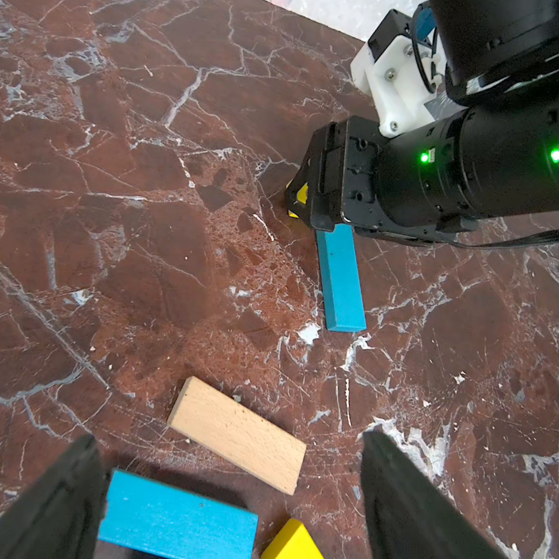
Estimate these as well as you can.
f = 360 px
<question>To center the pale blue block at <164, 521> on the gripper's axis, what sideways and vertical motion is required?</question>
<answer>Left 3.6cm / down 12.3cm.</answer>
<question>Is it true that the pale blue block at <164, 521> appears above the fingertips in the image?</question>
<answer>No.</answer>
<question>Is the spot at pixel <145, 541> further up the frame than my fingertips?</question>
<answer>No.</answer>
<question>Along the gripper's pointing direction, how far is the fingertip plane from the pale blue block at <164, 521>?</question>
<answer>4.8cm.</answer>
